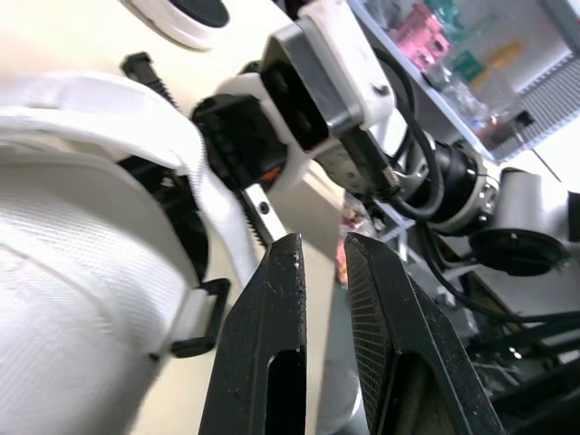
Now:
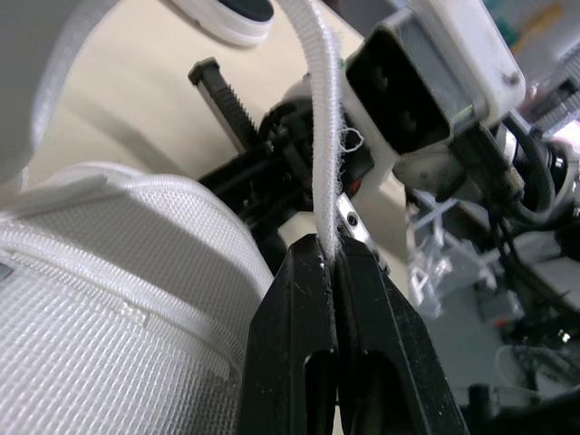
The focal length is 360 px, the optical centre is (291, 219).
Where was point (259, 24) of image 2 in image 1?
[212, 30]
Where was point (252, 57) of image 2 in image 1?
[203, 59]
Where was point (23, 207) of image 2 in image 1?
out of view
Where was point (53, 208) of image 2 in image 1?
out of view
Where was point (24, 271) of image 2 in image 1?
out of view
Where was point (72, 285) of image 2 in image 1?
out of view
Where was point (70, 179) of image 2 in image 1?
out of view
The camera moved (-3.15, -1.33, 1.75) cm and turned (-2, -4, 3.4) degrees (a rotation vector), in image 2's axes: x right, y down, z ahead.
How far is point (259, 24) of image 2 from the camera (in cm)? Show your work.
Match in image 1: (212, 30)
Lens distortion: small
Corrected for the turn = (212, 30) rotated by (2, 4, -3.4) degrees = (225, 21)
Disparity in x = 225 - 259 = -34 px
Pixels from centre = 225 - 291 = -66 px
Depth = (focal length × move right - pixels from centre × move ahead) / disparity = (360 × (-3.15) - (-66) × 1.75) / (-34) = (-1134 - (-115.5)) / (-34) = -1018.5 / (-34) = 30.0 cm
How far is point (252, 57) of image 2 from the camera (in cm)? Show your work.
Match in image 1: (203, 59)
Lens distortion: small
Corrected for the turn = (203, 59) rotated by (2, 4, -3.4) degrees = (218, 51)
Disparity in x = 218 - 252 = -34 px
Pixels from centre = 218 - 291 = -73 px
Depth = (focal length × move right - pixels from centre × move ahead) / disparity = (360 × (-3.15) - (-73) × 1.75) / (-34) = (-1134 - (-127.75)) / (-34) = -1006.25 / (-34) = 29.6 cm
